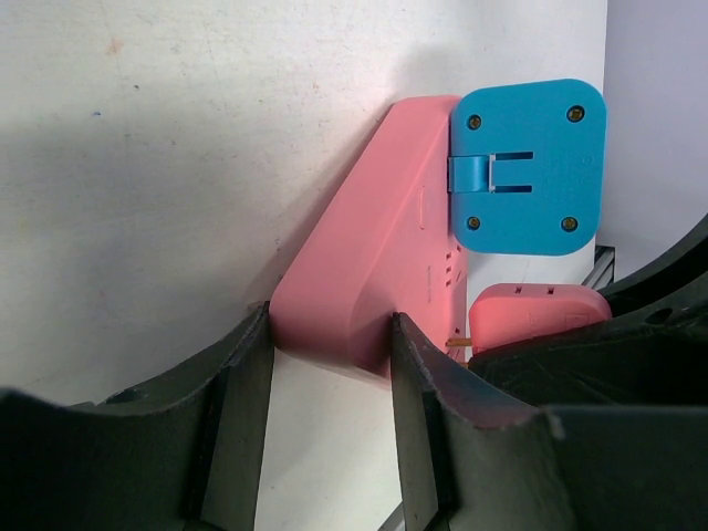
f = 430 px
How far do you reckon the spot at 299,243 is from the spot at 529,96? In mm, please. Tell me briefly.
Roughly 104mm.
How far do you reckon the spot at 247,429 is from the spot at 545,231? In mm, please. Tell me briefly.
Roughly 132mm.
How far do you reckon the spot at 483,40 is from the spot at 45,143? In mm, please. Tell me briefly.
Roughly 243mm.
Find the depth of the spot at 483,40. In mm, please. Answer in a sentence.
The depth is 260mm.
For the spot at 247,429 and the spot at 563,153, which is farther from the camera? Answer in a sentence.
It's the spot at 563,153.
